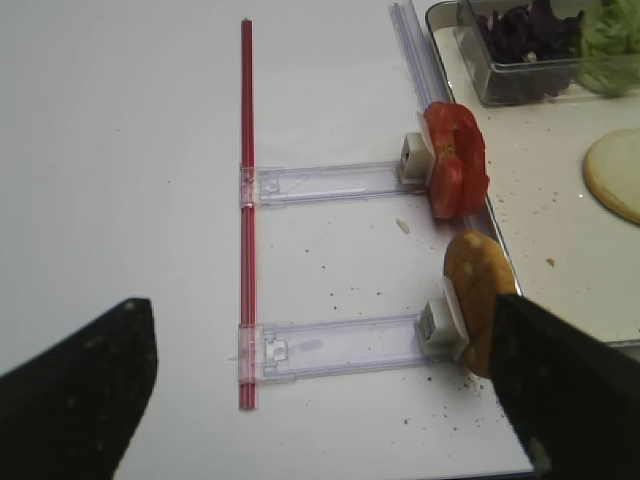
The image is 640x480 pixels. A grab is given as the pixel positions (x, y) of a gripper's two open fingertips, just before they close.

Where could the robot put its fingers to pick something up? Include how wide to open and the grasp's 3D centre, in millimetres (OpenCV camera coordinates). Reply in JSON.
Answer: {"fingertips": [[398, 124], [495, 179]], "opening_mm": 88, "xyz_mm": [96, -52, 380]}

